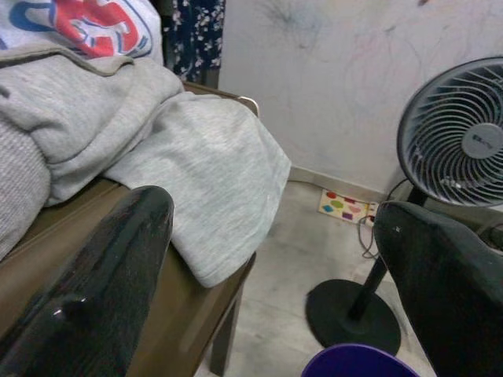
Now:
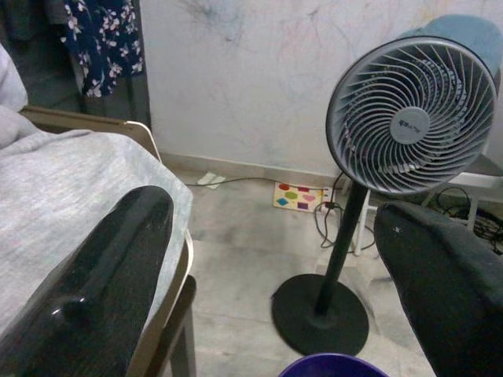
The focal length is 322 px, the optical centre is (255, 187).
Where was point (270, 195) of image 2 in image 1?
[317, 201]
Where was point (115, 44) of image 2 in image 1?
[202, 38]
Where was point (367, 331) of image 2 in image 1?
[398, 345]
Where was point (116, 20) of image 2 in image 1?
[207, 18]
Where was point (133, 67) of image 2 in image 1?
[212, 61]
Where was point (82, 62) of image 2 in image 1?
[176, 50]
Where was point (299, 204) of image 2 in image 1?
[344, 214]
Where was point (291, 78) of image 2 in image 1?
[355, 91]
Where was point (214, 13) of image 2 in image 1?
[293, 21]
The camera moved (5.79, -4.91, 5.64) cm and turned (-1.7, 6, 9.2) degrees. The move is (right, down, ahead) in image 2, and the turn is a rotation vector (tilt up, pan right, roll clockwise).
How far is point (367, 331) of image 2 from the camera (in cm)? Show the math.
In image 1: (398, 345)
Lens distortion: small
With the camera's turn undone = (398, 345) rotated by (1.7, -6, -9.2) degrees = (379, 306)
Disparity in y = 306 - 331 = -25 px
Pixels from centre = 306 - 187 = 119 px
Depth = (focal length · move down - pixels from centre · move ahead) / disparity = (322 · (-4.91) - 119 · 5.64) / (-25) = (-1581.02 - 671.16) / (-25) = -2252.18 / (-25) = 90.1 cm
